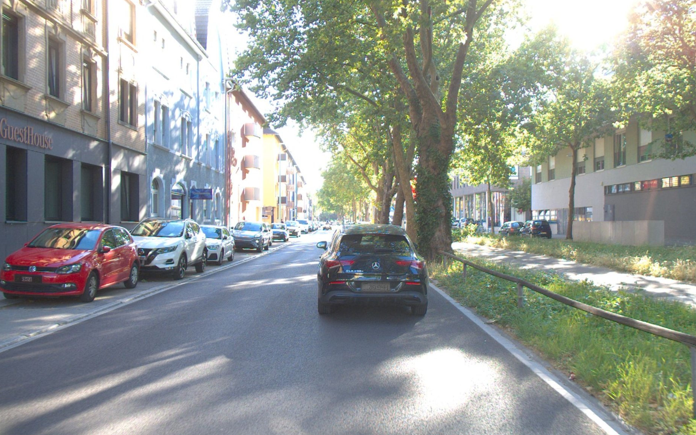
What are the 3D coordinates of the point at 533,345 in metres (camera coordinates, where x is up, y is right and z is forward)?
(-1.55, 2.34, 7.69)

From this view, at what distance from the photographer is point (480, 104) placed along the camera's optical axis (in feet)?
84.2

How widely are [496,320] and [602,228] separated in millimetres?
28892

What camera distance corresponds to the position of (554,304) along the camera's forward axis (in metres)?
9.25

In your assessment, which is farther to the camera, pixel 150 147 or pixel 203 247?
pixel 150 147

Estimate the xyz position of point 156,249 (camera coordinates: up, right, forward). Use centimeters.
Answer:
(-81, -504, 1610)

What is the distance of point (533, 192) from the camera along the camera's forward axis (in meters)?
67.1

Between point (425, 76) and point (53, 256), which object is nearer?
point (53, 256)

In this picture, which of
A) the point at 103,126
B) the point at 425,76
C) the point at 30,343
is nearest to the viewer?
the point at 30,343

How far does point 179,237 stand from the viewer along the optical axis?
17.2m

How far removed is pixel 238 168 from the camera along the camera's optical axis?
169 ft

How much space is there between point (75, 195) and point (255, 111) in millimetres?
39852

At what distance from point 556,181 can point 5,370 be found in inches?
2303

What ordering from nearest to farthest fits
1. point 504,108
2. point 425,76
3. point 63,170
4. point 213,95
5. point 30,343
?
1. point 30,343
2. point 425,76
3. point 63,170
4. point 504,108
5. point 213,95

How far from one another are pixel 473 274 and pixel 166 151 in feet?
67.9

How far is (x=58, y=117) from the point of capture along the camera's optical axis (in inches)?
772

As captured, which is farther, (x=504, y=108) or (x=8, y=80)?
(x=504, y=108)

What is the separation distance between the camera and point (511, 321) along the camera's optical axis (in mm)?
8938

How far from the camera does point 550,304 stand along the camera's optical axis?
924 cm

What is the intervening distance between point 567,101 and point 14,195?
105 feet

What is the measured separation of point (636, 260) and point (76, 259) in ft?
43.4

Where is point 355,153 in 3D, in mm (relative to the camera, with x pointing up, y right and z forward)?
(6703, 809, 67279)

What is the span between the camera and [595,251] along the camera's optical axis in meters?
19.6
